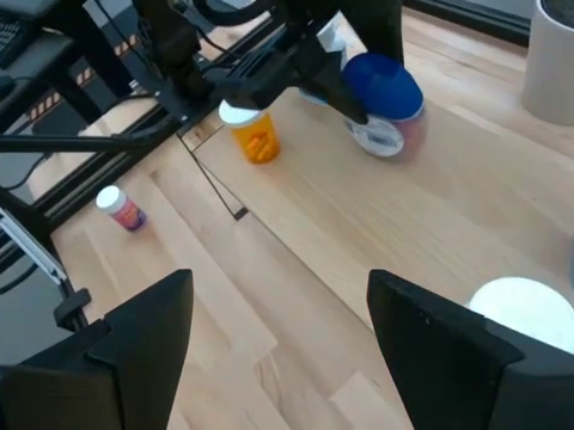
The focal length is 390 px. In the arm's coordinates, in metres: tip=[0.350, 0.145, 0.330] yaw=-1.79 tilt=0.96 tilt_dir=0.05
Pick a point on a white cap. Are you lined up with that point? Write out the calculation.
White cap: at (512, 300)
Going straight down, the gripper lands at: (379, 406)
Error right in the picture ≈ 0.081 m
Error up in the picture ≈ 0.021 m
Picture right, in the arm's axes = (cos(yaw), sin(yaw)) = (cos(-1.79), sin(-1.79)) = (-0.217, -0.976)
Picture up, in the arm's axes = (-sin(yaw), cos(yaw)) = (0.976, -0.217)
Move = error right × picture right + error up × picture up = 0.081 × (-0.217, -0.976) + 0.021 × (0.976, -0.217) = (0.003, -0.084) m
New position = tip + move = (0.350, 0.145) + (0.003, -0.084) = (0.353, 0.061) m
Distance to move = √(0.003² + (-0.084)²) = 0.084 m
Lined up (within 0.02 m)? 0.084 ≥ 0.02, so no
